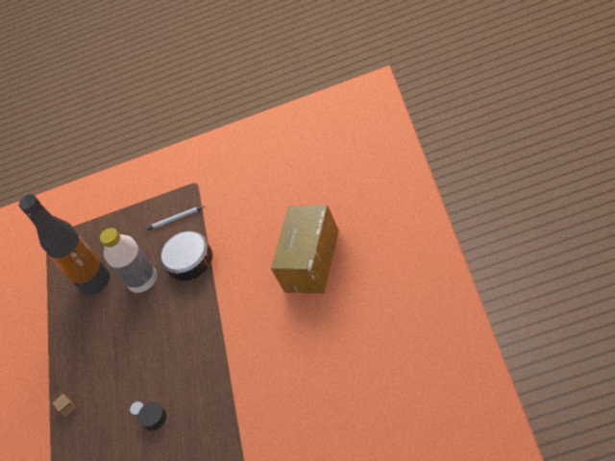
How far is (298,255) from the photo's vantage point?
58.64 inches

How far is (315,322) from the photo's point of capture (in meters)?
1.493

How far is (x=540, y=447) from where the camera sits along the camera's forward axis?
2049 mm

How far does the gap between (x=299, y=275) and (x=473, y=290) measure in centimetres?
26.7

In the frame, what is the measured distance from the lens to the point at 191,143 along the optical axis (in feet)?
5.960

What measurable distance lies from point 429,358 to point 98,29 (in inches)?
94.71

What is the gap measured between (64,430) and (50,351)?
16.0 centimetres

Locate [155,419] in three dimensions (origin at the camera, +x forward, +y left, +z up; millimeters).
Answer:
(1452, 231, -286)

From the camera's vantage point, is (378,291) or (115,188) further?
(115,188)

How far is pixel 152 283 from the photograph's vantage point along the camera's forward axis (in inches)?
64.31

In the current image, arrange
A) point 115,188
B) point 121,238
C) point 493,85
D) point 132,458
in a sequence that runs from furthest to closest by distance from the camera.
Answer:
point 493,85 > point 115,188 > point 121,238 > point 132,458

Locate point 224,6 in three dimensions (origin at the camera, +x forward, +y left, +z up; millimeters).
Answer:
(3288, 285, 771)

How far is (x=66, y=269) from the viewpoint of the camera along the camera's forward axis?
1.600 m

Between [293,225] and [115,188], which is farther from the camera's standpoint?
[115,188]

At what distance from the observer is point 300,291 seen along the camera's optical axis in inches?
60.24

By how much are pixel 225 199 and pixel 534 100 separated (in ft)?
4.067

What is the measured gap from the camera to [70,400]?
1.540m
